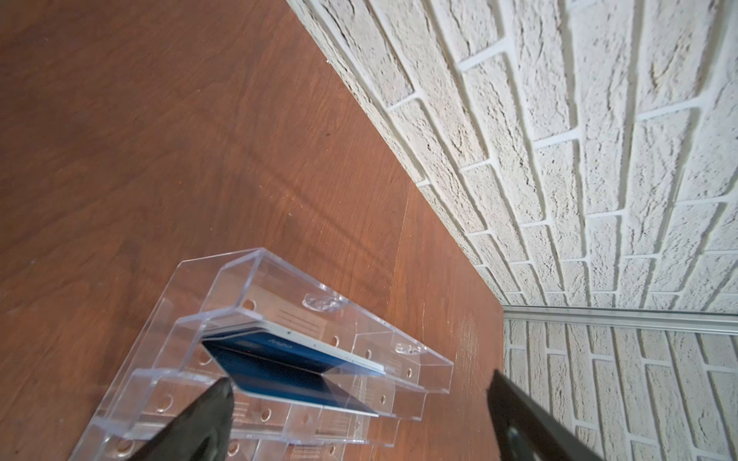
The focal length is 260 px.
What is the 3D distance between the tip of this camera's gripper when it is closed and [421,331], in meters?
0.314

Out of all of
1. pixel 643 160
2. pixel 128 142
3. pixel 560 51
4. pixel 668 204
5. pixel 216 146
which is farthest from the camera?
pixel 668 204

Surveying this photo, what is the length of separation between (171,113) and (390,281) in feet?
0.878

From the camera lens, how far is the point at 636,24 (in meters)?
0.217

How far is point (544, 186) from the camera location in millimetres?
385

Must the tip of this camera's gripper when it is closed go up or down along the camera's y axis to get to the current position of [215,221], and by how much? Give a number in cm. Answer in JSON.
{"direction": "up", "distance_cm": 6.1}

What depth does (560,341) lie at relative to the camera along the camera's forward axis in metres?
0.711

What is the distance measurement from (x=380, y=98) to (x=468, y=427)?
555 mm

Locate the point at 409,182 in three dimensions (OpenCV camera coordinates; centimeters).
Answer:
(7.3, -8.1, 40.7)

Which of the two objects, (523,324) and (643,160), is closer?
(643,160)

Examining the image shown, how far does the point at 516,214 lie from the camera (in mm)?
451

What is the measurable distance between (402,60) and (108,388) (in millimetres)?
345

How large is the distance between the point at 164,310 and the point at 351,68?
28.9 cm

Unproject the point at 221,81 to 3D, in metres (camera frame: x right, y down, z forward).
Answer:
(-0.109, -0.112, 0.197)

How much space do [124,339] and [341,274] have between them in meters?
0.170

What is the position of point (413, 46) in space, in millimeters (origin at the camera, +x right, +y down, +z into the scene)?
(52, -187, 269)

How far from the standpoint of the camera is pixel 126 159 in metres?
0.151

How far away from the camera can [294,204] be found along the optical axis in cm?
23.6

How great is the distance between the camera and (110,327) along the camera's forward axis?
13.9 cm

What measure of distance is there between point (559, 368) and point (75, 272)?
36.37 inches

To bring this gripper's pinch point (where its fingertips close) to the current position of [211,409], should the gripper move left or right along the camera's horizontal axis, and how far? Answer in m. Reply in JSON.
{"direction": "left", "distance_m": 0.047}

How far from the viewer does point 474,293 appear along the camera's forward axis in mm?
586

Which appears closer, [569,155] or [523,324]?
[569,155]

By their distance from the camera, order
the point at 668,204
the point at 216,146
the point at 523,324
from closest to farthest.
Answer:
the point at 216,146 < the point at 668,204 < the point at 523,324

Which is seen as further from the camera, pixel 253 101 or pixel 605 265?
pixel 605 265

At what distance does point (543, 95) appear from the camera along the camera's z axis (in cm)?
28.0

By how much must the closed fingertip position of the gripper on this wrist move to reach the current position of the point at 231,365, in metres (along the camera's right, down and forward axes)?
(-0.063, 0.006, 0.027)
